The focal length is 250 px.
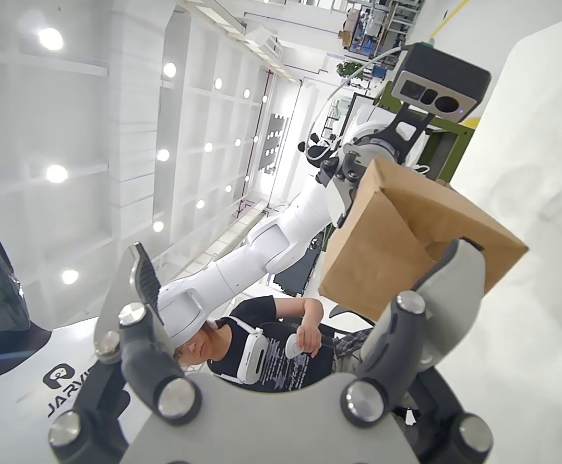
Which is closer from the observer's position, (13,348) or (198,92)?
(13,348)

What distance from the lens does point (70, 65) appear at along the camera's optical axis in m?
3.050

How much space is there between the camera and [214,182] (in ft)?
20.764

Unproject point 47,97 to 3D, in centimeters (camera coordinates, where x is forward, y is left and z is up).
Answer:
(295.8, 300.8, 172.3)

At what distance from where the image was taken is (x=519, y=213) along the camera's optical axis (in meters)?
0.327

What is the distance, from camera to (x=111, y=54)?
343.3 centimetres

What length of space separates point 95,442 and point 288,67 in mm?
7957

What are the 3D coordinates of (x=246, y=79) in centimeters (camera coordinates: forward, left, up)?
(617.1, 92.2, 383.1)

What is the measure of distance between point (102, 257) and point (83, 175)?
4.698 feet

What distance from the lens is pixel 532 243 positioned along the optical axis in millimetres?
294

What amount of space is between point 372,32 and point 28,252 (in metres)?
6.806

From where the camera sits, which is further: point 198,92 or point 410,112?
point 198,92

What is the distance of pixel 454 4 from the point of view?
2464 millimetres

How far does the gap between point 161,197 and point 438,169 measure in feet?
16.545

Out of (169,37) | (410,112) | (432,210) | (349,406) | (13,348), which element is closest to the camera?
(349,406)

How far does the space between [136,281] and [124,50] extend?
15.765 feet

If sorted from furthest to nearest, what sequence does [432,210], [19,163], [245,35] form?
[245,35]
[19,163]
[432,210]

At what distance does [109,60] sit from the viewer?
11.357 ft

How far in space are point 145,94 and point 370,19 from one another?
4340 mm

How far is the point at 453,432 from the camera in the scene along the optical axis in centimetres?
6.3

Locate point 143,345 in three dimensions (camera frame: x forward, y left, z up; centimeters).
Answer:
(6.7, 3.8, -3.2)

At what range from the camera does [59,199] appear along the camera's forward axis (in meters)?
3.423

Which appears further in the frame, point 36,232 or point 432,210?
point 36,232
